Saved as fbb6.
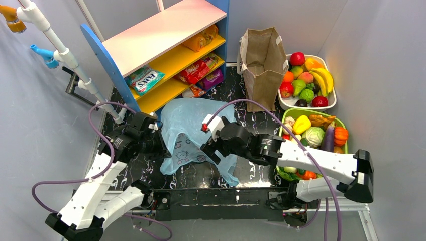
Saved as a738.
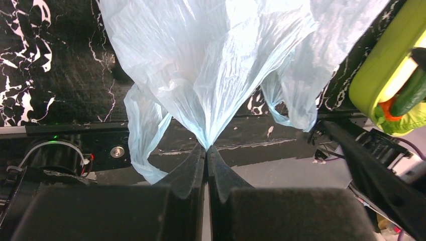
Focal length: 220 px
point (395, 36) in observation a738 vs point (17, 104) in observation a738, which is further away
point (395, 36) in observation a738
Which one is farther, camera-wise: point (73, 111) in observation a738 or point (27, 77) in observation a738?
point (73, 111) in observation a738
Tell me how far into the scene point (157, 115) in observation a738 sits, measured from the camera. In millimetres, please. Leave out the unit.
215
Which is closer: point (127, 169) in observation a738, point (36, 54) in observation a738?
point (36, 54) in observation a738
